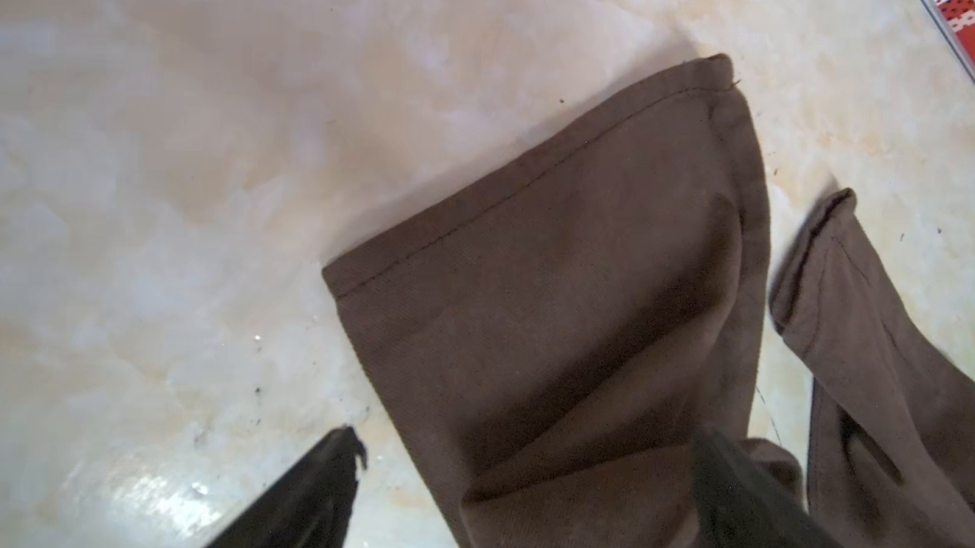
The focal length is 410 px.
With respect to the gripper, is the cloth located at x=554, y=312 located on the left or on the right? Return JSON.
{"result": "right"}
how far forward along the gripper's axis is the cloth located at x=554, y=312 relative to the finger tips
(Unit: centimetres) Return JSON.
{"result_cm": 8.8}
